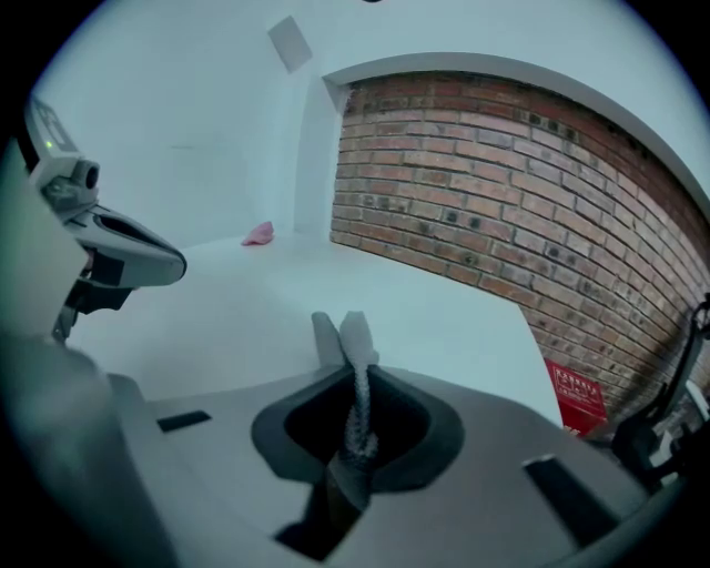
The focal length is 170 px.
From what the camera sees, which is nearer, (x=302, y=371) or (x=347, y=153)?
(x=302, y=371)

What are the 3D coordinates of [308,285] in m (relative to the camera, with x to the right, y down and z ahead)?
(-0.086, 0.005, 0.264)

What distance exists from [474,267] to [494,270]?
2.72 inches

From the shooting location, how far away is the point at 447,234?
52.6cm

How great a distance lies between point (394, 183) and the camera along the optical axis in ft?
1.84

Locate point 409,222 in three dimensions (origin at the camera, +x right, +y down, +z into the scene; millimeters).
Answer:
(176, -220, 579)

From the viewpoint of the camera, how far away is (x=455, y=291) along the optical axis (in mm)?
318

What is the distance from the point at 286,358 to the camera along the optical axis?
0.453ft

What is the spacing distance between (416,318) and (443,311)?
2.29 inches

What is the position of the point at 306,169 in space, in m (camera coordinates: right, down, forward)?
(-0.213, -0.439, 0.557)

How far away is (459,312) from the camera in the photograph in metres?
0.25

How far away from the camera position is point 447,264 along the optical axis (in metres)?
0.56

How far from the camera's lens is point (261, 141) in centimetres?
47.9

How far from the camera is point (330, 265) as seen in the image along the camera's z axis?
1.154ft

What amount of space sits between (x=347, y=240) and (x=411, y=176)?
0.37m

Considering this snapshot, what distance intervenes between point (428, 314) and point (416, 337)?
6.0 centimetres

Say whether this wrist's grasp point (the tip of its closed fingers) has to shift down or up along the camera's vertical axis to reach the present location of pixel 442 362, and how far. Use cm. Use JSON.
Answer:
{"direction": "down", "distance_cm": 3.0}

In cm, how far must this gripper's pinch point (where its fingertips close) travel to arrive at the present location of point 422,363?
8.7

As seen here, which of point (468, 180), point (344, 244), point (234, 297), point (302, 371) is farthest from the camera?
point (344, 244)

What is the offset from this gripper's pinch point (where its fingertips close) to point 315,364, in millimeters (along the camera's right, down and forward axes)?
(-34, 21, 31)

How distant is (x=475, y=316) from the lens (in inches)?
9.47

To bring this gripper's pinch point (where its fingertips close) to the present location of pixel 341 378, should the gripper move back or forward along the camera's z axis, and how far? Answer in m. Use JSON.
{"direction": "back", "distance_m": 0.023}

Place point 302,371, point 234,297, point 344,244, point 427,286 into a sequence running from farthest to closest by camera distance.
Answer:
point 344,244, point 427,286, point 234,297, point 302,371

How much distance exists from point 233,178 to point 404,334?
2.419ft

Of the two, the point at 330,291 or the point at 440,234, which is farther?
the point at 440,234

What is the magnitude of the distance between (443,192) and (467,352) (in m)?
0.52

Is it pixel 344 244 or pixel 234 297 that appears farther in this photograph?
pixel 344 244
